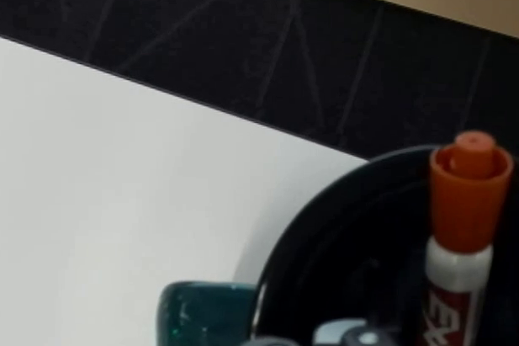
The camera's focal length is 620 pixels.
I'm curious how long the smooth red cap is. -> Maybe 3.0 cm.
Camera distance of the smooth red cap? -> Roughly 14.1 cm from the viewpoint.
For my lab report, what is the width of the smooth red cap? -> Somewhere near 1.7 cm.
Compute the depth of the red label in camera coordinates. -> Close to 16.4 cm.
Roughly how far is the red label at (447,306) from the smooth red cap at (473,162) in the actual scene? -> About 4.3 cm apart.
